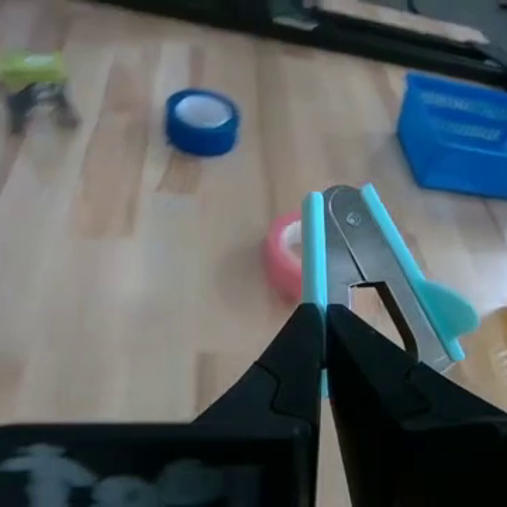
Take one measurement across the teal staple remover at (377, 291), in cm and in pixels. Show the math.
Real span: about 6.0 cm
Endpoints: (305, 203), (443, 370)
Span in pixels = sqrt((443 - 305)^2 + (370 - 203)^2) = 217 px
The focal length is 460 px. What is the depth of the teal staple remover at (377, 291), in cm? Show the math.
Depth = focal length * real span / span in pixels = 460 * 6.0 / 217 = 12.7 cm
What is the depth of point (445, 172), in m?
0.40
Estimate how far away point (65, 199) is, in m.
0.31
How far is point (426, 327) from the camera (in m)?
0.12
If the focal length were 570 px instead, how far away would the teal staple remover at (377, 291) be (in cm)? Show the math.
Depth = focal length * real span / span in pixels = 570 * 6.0 / 217 = 15.8 cm
